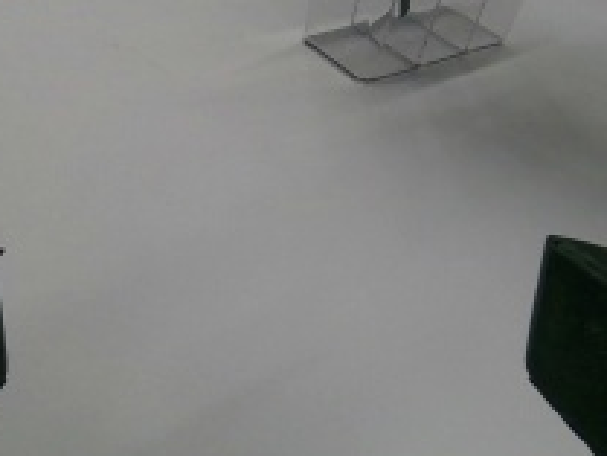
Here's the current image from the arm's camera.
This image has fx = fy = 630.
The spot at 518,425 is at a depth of 220 millimetres.
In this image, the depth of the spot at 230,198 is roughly 277 millimetres.
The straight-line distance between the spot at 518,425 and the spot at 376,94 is 200 millimetres.
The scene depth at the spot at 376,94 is 361 millimetres.
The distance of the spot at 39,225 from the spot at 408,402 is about 156 millimetres.
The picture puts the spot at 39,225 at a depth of 245 millimetres.
